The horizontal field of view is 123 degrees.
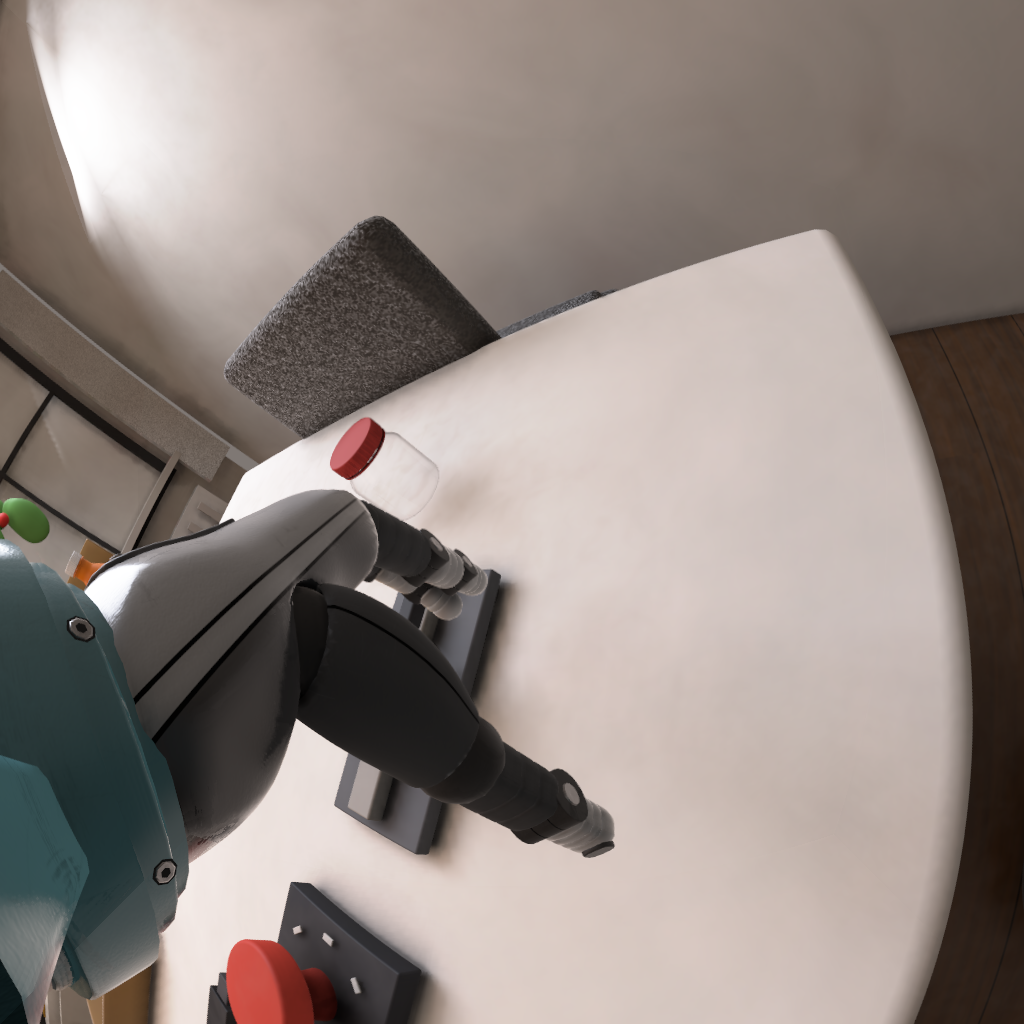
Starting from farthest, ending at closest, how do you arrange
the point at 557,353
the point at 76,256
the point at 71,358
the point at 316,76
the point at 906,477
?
the point at 71,358 > the point at 76,256 > the point at 316,76 > the point at 557,353 > the point at 906,477

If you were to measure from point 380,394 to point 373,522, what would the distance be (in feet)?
2.00

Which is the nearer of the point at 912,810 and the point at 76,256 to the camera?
the point at 912,810

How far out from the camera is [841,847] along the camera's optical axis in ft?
0.43

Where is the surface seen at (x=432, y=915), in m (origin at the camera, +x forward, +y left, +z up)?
(0.220, 0.050, -0.252)

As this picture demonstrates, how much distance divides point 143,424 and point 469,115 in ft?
6.97

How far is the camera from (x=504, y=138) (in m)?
0.83

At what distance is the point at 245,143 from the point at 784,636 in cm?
151.7

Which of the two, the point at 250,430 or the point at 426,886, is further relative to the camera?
the point at 250,430

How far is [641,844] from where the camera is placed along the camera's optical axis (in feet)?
0.61

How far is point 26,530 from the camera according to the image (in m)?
1.03

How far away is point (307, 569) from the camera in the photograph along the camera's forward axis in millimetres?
87

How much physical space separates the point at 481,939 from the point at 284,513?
0.27 m

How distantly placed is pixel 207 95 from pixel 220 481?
2.08 meters

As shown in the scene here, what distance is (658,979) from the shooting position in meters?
0.14

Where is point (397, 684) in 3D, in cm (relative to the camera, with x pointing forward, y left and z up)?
(8.1, 2.1, -3.1)

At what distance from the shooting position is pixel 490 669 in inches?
11.95

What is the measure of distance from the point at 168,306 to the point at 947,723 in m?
2.31

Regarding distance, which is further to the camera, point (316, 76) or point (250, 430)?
point (250, 430)

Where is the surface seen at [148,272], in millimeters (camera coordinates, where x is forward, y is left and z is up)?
(1323, 1430, 942)

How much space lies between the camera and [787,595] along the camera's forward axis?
0.689ft

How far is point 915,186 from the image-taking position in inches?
23.65

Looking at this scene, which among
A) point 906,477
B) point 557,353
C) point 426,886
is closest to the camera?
point 906,477
